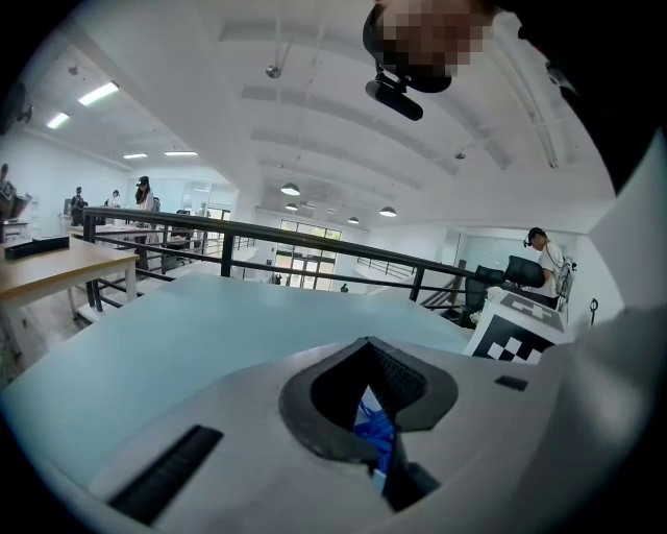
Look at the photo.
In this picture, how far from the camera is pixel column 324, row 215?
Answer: 6.565 metres
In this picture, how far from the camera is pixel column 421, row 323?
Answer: 0.580 metres
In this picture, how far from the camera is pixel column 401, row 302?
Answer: 0.850 metres
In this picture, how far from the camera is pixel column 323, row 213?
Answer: 6.494 metres
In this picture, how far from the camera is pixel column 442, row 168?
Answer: 3.363 metres
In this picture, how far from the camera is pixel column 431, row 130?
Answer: 2.368 metres
